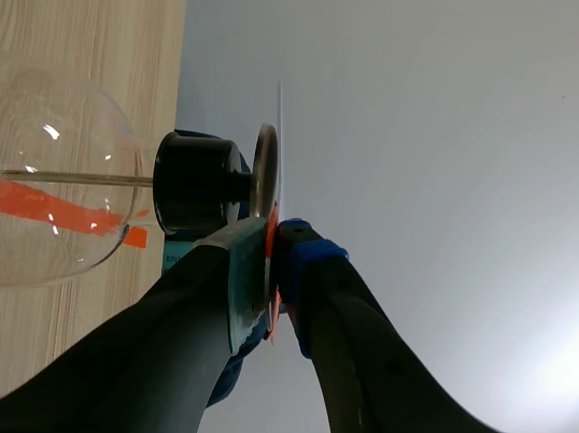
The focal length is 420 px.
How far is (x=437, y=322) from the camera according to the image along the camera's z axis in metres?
1.345

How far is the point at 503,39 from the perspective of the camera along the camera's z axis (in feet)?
2.806

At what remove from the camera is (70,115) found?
304 mm

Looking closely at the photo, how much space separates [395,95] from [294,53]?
0.242 m

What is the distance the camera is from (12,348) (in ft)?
0.827

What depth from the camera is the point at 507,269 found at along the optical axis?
119.0 cm

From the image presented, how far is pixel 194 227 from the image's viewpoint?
0.162m

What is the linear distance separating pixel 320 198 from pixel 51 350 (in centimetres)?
85.9

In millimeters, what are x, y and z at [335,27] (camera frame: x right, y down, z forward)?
(95, -391, 867)

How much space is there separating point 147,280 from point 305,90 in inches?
24.51

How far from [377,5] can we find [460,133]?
0.348 m

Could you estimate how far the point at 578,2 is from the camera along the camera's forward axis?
2.647ft

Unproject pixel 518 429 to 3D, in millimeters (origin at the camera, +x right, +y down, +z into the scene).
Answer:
(964, 900, 1691)

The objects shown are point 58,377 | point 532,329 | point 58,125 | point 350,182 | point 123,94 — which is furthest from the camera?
point 532,329

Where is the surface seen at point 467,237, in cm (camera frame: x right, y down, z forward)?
(49.4, 5.9, 113.8)

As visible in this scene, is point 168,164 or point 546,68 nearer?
point 168,164

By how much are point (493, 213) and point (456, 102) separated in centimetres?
33.5

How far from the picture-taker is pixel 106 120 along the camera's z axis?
0.357m

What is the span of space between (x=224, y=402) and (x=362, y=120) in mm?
1301

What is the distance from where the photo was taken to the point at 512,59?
87.4 centimetres

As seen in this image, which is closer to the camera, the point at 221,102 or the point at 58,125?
the point at 58,125

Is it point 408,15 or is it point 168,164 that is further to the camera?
point 408,15

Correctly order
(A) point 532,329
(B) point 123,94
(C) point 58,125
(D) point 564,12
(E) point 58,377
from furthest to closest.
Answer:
(A) point 532,329 > (D) point 564,12 > (B) point 123,94 > (C) point 58,125 > (E) point 58,377
